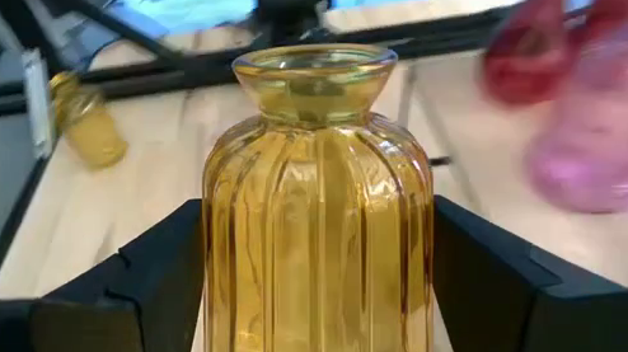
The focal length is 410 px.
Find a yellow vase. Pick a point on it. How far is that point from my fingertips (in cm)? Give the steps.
Where the fingertips would meet: pixel (313, 216), depth ≈ 10.9 cm
Yellow vase: pixel (317, 210), depth ≈ 7.9 cm
Forward = object depth - fingertip depth = 7.9 - 10.9 = -3.0 cm
Right of the fingertips ≈ -0.2 cm
Down from the fingertips ≈ -0.6 cm
Straight-line distance = sqrt(forward^2 + right^2 + down^2) = sqrt((-3.0)^2 + (-0.2)^2 + (-0.6)^2) = 3.1 cm
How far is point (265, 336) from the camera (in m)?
0.08
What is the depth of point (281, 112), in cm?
8.7
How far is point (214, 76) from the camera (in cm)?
64.1
